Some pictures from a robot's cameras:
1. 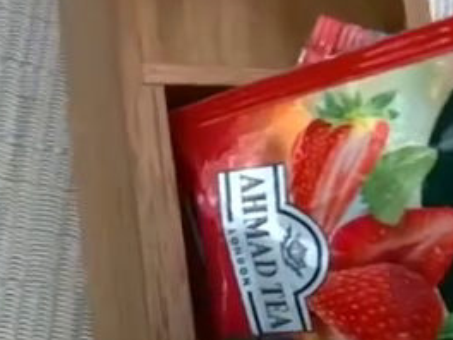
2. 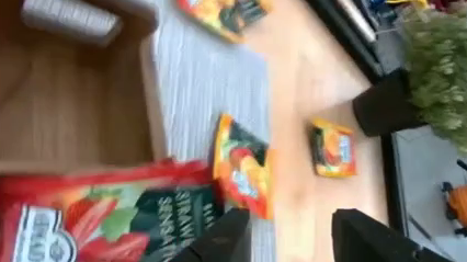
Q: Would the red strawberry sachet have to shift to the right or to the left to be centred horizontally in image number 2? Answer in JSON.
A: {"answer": "right"}
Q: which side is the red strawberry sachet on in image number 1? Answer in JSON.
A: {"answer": "right"}
